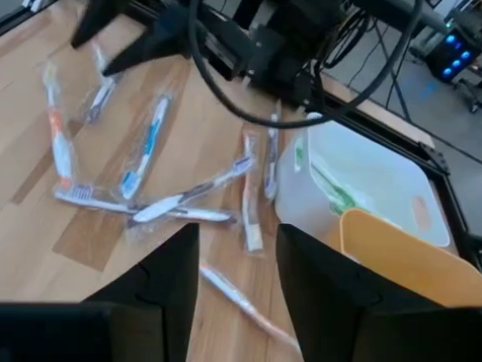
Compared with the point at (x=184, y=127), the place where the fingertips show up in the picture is lower.
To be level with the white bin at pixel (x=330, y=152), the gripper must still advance 0.347 metres.
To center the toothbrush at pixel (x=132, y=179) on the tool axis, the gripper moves 0.089 metres to the left and 0.062 metres down.
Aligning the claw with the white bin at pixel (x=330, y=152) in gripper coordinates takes 0.160 metres to the right and 0.068 metres down.
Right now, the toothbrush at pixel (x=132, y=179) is 0.246 metres from the gripper tips.
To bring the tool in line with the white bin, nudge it right.
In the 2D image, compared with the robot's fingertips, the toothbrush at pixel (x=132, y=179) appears higher.
